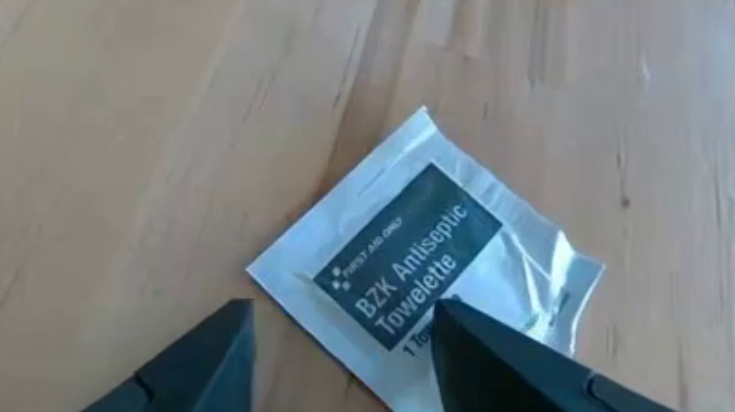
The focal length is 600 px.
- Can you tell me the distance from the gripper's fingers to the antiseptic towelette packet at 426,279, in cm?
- 1.6 centimeters
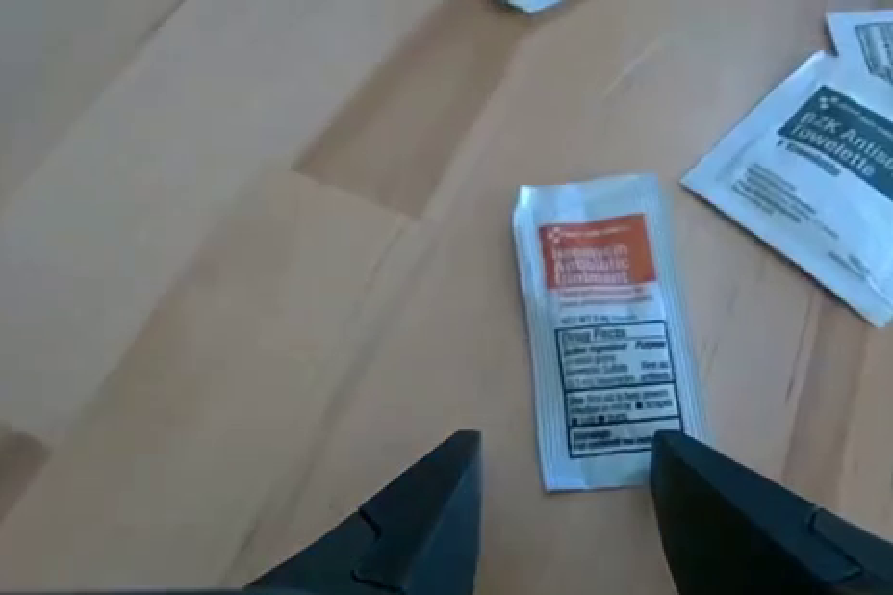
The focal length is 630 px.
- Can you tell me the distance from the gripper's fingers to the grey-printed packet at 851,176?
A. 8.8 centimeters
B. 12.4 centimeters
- A.
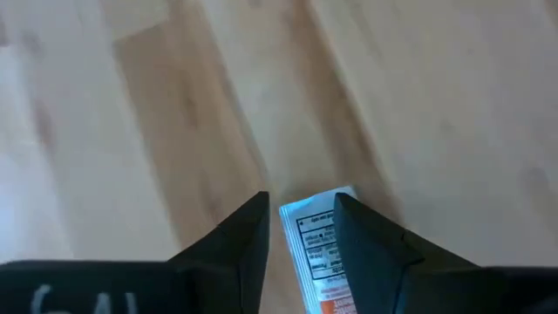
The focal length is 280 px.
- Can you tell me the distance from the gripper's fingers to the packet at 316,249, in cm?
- 1.5 centimeters
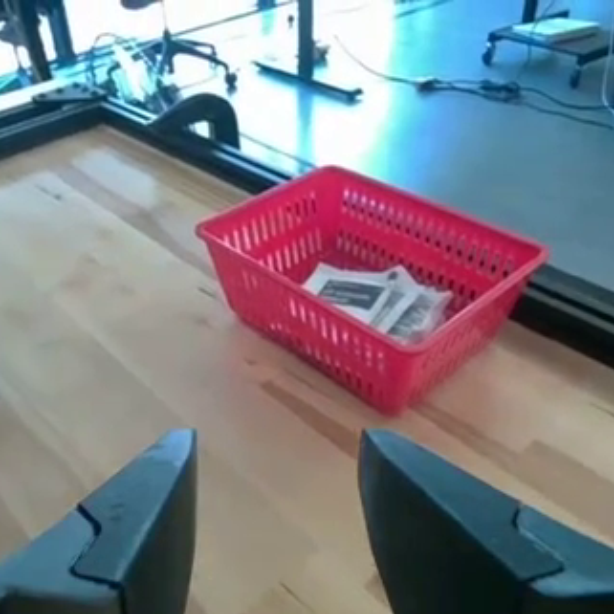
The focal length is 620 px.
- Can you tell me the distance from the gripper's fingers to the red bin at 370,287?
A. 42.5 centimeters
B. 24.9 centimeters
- B.
